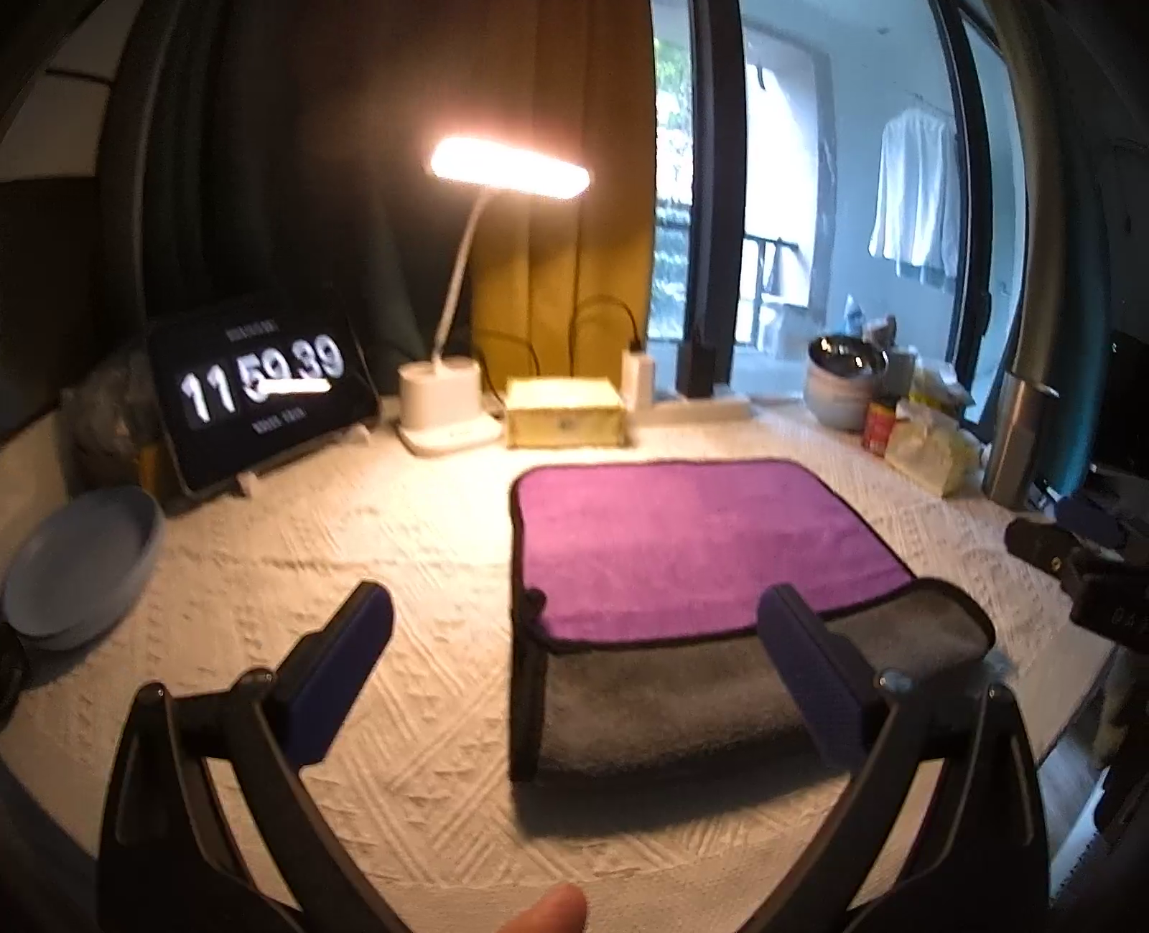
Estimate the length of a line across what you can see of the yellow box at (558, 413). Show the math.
Actual size ≈ 12.0 cm
Edge pixels: (505, 413), (625, 413)
Size in the image = 625 − 505 = 120 px
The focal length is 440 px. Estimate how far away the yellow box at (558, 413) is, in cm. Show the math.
Depth = focal length × actual size ÷ size in the image = 440 × 12.0 ÷ 120 = 44.0 cm
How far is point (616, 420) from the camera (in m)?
0.44
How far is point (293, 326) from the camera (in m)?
0.40
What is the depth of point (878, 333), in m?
0.50
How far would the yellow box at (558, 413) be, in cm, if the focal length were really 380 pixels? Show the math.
Depth = focal length × actual size ÷ size in the image = 380 × 12.0 ÷ 120 = 38.0 cm
